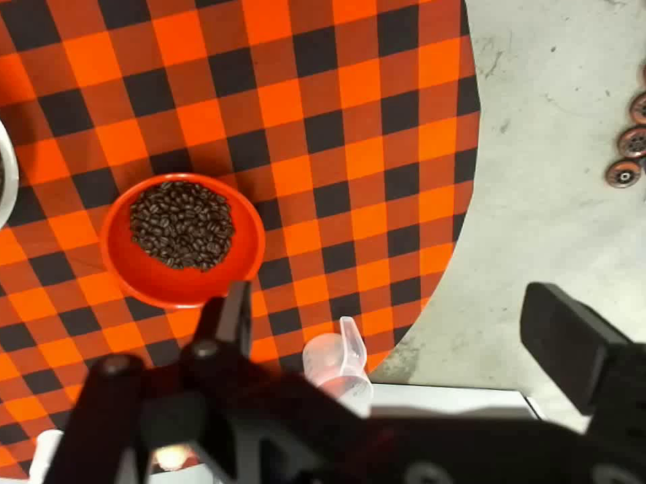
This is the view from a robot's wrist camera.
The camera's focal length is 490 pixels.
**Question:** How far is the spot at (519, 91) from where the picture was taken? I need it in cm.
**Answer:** Its depth is about 95.5 centimeters.

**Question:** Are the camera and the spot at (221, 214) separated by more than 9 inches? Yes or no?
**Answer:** yes

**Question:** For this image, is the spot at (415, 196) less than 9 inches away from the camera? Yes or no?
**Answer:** no

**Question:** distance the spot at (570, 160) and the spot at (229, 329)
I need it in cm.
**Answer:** The distance is about 109.7 centimeters.

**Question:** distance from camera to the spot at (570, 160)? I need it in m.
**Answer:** Its depth is about 1.063 meters.

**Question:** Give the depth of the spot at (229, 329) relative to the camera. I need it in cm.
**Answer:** Approximately 12.7 centimeters.

